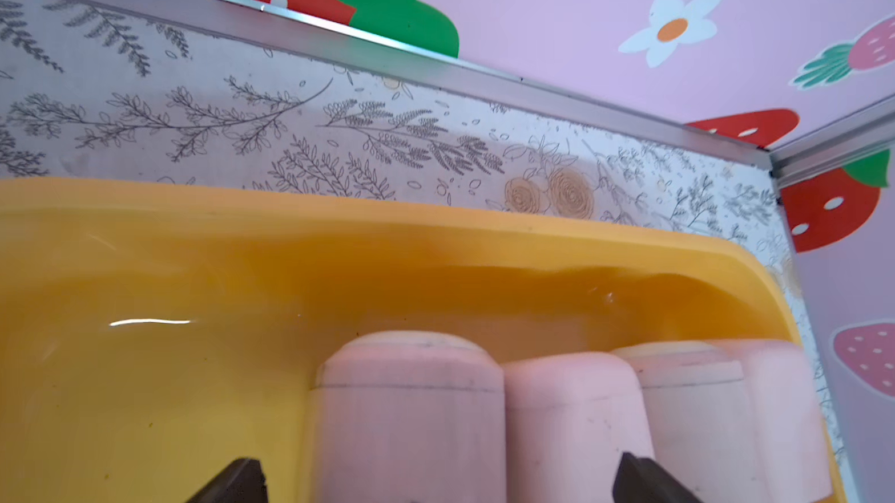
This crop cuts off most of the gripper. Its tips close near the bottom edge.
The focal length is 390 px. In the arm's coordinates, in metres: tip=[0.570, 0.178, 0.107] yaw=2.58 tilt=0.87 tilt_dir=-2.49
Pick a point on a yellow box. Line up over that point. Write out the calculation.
Yellow box: pixel (75, 239)
Where the gripper would land: (440, 485)
Offset right in the image ≈ -0.095 m
Offset up in the image ≈ 0.056 m
Image right, in the arm's axes = (cos(yaw), sin(yaw)) = (cos(2.58), sin(2.58)) = (-0.846, 0.533)
Image up, in the arm's axes = (-sin(yaw), cos(yaw)) = (-0.533, -0.846)
Move = offset right × image right + offset up × image up = -0.095 × (-0.846, 0.533) + 0.056 × (-0.533, -0.846) = (0.051, -0.098) m
Goal = tip + move = (0.570, 0.178) + (0.051, -0.098) = (0.621, 0.080) m
Distance to move = √(0.051² + (-0.098)²) = 0.110 m
Lined up before moving (within 0.02 m)? 0.110 ≥ 0.02, so no
